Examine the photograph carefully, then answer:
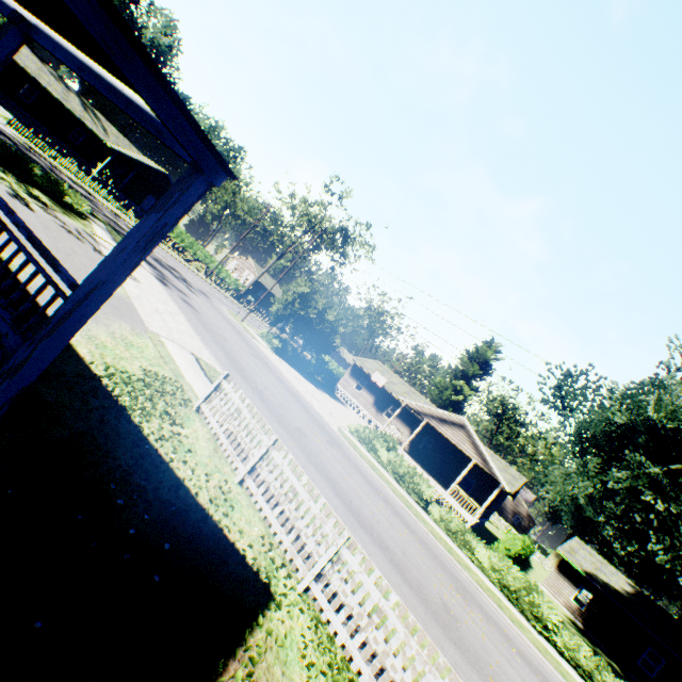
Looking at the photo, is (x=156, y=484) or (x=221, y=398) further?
(x=221, y=398)

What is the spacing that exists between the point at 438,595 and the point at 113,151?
181 ft

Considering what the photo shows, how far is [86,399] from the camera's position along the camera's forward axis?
6.02 meters

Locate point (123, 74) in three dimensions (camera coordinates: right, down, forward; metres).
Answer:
(-1.93, -2.37, 3.02)

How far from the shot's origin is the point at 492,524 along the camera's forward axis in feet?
168

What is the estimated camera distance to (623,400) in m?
21.1

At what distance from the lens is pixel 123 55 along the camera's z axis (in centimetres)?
290

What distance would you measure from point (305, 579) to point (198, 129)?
22.8 feet

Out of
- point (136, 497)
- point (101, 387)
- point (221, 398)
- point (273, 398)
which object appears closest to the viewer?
point (136, 497)

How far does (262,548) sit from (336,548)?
53.9 inches

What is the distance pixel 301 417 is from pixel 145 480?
39.0 feet

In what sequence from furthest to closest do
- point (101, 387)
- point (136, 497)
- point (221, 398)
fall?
point (221, 398) > point (101, 387) > point (136, 497)

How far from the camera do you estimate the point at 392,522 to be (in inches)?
536

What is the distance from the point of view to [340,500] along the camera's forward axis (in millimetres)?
11367

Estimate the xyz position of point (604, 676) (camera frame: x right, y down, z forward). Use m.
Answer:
(11.22, 14.26, 14.51)

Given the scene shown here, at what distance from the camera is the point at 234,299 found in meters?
46.1

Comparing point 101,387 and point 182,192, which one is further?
point 101,387

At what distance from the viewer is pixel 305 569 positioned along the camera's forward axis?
241 inches

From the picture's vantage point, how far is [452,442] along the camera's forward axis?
3019 centimetres

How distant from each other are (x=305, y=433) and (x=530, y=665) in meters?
11.1

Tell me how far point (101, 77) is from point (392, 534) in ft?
46.8

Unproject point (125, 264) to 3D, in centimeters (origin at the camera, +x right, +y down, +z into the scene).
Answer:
(-268, -95, 423)

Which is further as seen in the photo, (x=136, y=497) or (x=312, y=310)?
(x=312, y=310)
